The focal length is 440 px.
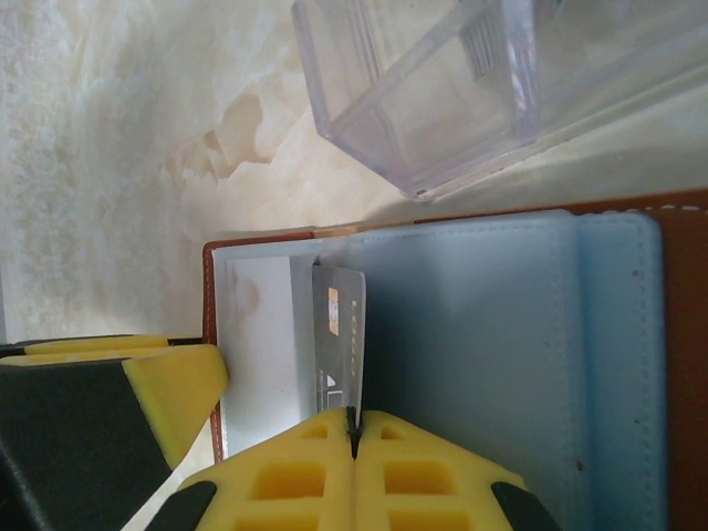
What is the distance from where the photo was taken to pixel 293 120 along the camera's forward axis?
13.8 cm

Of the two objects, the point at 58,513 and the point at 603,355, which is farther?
the point at 58,513

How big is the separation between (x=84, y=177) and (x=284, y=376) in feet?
0.76

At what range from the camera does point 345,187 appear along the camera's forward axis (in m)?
0.12

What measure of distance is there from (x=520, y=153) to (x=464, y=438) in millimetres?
62

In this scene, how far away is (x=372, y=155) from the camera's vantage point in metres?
0.12

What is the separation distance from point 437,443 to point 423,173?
0.06 m

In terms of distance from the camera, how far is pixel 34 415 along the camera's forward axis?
4.31 inches

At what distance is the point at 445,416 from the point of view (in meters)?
0.10

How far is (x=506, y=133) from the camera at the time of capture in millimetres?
92

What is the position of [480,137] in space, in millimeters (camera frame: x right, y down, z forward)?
(28, -29, 96)

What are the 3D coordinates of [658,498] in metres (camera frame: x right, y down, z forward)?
(0.052, 0.039, 0.073)

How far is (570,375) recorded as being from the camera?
0.08m

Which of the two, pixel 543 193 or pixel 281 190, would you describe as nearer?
pixel 543 193

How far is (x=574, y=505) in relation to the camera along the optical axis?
0.08 m

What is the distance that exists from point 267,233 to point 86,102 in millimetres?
202

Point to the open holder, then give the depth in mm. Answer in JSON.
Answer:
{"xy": [688, 365], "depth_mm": 70}

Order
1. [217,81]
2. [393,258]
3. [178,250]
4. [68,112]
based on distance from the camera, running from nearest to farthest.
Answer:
[393,258] < [217,81] < [178,250] < [68,112]
